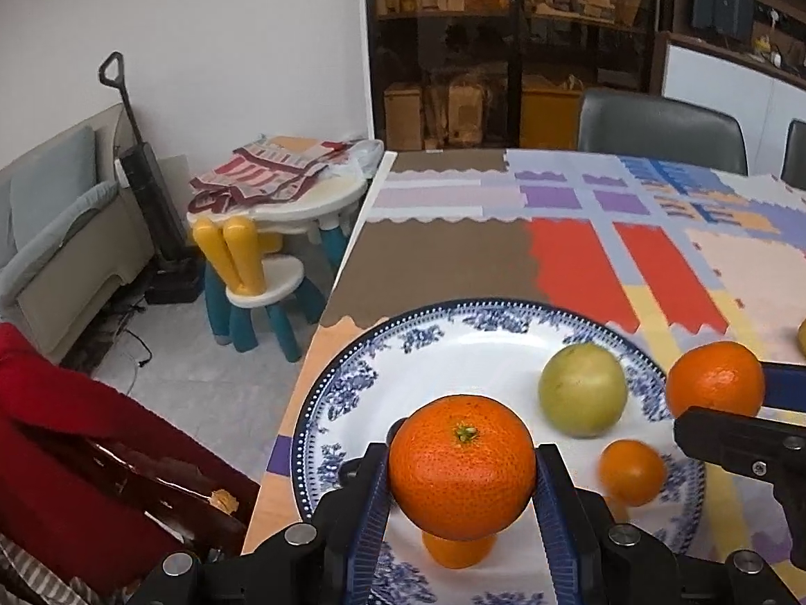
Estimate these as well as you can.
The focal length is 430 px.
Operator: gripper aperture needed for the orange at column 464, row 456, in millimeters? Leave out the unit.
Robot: 37
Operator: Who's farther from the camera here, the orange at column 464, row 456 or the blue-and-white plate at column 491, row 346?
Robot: blue-and-white plate
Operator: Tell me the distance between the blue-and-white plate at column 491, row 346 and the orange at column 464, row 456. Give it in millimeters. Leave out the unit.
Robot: 179
